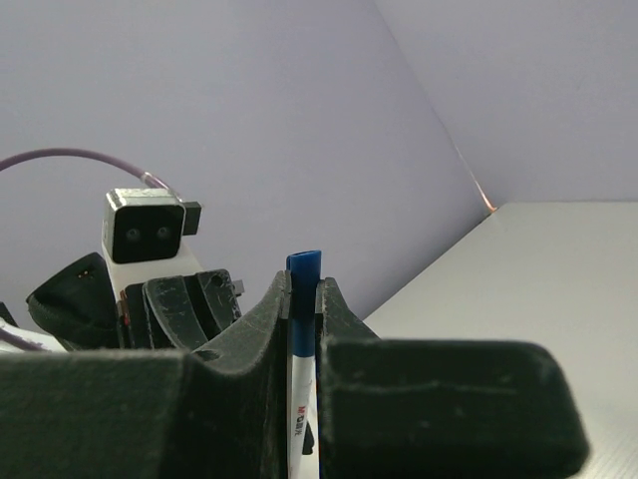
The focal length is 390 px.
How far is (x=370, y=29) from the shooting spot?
798 mm

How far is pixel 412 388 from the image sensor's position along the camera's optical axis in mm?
32

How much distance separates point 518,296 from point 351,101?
487 millimetres

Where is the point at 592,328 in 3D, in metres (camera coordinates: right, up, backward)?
(0.315, -0.109, -0.460)

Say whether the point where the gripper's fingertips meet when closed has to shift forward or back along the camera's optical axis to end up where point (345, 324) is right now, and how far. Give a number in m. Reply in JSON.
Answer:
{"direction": "back", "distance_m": 0.054}

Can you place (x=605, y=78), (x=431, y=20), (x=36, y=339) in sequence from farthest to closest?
(x=431, y=20)
(x=605, y=78)
(x=36, y=339)

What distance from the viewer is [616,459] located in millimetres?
334

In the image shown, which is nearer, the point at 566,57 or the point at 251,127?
the point at 566,57

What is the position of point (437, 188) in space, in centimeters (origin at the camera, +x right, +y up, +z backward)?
(24.9, 10.9, -88.2)

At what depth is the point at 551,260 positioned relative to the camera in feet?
2.000

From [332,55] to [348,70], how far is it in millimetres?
43

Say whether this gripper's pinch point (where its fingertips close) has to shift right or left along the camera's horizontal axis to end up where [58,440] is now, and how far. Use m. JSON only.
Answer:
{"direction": "left", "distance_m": 0.017}

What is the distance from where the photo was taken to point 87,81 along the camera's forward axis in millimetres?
645

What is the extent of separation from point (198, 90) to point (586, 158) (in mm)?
671

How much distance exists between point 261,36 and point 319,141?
0.220m

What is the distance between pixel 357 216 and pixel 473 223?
297 mm

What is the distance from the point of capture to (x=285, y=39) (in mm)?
744

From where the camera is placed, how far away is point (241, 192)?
0.745 m

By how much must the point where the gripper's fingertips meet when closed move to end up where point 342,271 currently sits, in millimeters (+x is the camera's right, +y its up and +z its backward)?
(36, -57, -675)

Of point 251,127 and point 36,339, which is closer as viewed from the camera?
point 36,339

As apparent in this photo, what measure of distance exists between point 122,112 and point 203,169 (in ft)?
0.532

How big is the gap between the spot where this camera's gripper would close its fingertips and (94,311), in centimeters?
20.2

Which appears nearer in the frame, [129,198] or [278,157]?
[129,198]

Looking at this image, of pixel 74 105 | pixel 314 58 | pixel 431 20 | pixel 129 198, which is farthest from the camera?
pixel 314 58

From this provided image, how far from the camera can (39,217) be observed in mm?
637

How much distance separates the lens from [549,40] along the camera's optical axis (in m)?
0.560

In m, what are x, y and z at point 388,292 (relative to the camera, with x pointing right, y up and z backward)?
(0.136, -0.124, -0.864)
